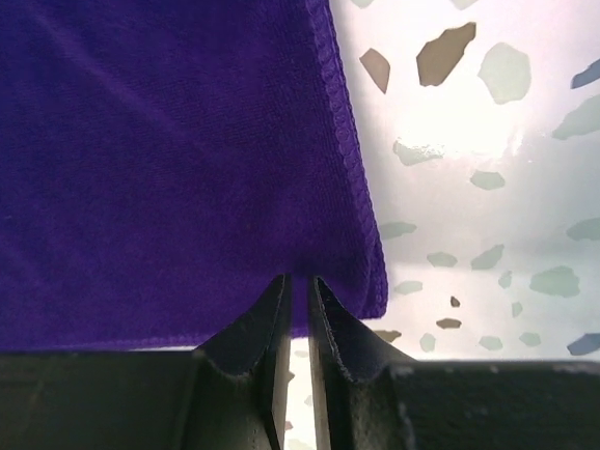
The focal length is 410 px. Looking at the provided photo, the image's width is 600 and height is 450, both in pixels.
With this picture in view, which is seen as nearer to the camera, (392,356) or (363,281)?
(392,356)

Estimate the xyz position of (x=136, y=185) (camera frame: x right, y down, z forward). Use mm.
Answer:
(-63, -15, 158)

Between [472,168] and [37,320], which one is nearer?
[472,168]

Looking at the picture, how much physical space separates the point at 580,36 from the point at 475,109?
33 millimetres

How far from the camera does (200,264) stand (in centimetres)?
17.3

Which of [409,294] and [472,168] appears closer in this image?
[472,168]

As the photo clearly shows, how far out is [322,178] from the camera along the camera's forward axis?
14.6 centimetres

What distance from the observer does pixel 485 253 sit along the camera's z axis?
156 mm

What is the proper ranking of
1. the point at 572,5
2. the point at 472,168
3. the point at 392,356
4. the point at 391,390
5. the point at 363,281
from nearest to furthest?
1. the point at 391,390
2. the point at 392,356
3. the point at 572,5
4. the point at 472,168
5. the point at 363,281

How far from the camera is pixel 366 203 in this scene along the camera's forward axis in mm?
148

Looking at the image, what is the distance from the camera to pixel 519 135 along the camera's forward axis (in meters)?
0.132

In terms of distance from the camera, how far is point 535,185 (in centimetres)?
14.0

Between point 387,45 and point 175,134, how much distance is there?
77mm

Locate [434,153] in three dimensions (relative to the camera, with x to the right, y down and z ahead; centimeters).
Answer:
(4.6, -2.4, 13.9)

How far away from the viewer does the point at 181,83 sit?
0.136m

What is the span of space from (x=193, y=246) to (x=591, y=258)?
155 millimetres

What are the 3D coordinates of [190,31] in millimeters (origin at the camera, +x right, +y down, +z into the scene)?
(-33, -59, 126)

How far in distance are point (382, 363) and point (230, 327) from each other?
3.8 cm

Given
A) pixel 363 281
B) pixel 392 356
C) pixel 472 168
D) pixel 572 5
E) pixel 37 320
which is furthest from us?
pixel 37 320

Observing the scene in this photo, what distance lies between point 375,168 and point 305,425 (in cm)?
15.8

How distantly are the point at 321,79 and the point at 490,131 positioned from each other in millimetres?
57

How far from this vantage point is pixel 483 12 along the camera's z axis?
11.6cm

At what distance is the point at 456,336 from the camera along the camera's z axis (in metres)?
0.180
